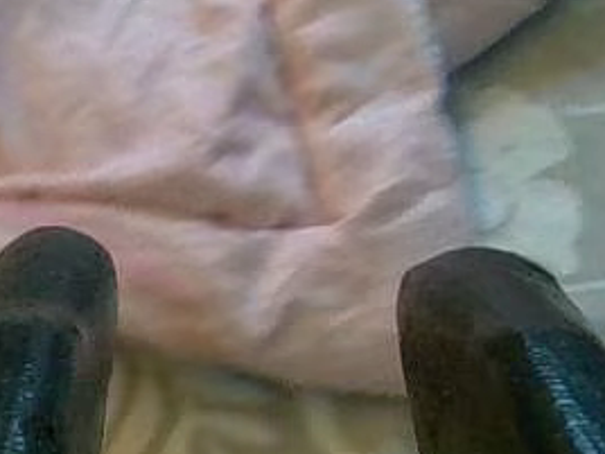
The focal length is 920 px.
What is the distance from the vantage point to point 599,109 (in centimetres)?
35.9

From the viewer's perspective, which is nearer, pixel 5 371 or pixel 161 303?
pixel 5 371

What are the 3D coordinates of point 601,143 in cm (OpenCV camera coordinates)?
(10.8, -3.1, 34.9)

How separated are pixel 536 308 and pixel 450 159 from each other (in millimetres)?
217

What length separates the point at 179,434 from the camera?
0.27 meters

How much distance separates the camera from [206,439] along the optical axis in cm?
27.1

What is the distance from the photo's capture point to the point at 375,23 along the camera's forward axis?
304mm

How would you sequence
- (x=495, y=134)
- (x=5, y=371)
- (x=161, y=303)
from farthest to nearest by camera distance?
(x=495, y=134), (x=161, y=303), (x=5, y=371)

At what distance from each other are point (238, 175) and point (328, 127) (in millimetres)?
34

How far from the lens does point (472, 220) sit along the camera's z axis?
12.73 inches

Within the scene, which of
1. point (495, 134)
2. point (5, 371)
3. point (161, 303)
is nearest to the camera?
point (5, 371)

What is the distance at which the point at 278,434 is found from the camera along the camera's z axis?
0.898 feet

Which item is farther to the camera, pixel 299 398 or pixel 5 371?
pixel 299 398

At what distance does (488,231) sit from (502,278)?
0.23 meters

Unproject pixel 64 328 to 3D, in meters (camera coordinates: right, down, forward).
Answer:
(-0.020, 0.008, 0.074)

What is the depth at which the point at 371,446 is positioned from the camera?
27.4 cm

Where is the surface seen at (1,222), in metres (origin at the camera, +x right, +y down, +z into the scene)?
(-0.089, -0.001, 0.259)

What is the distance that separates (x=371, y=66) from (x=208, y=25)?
0.06 metres

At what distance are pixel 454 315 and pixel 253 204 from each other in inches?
7.39

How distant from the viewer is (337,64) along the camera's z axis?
298mm

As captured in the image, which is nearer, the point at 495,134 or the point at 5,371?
the point at 5,371

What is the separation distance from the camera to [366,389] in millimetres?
273
